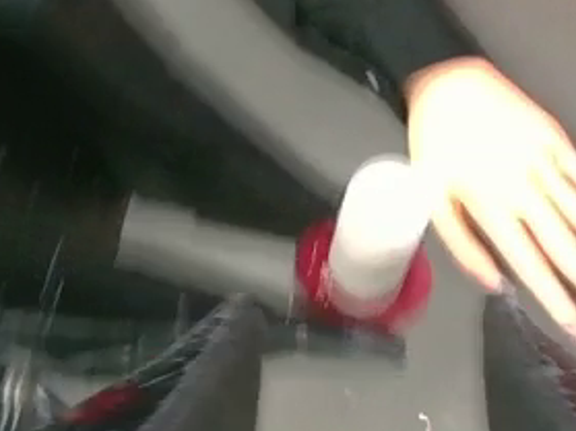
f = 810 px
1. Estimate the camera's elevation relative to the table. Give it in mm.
approx. 453 mm
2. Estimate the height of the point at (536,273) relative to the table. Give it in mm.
approx. 24 mm
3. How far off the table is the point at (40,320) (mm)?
approx. 333 mm
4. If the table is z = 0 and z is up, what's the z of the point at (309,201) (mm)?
approx. 282 mm
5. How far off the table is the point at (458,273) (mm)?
approx. 0 mm
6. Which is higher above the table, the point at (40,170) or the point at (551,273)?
the point at (40,170)
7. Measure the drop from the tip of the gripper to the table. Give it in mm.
approx. 307 mm
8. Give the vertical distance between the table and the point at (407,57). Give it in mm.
approx. 52 mm
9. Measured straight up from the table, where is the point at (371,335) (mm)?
approx. 268 mm
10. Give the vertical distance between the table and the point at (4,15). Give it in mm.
approx. 349 mm
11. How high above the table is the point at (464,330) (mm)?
approx. 0 mm
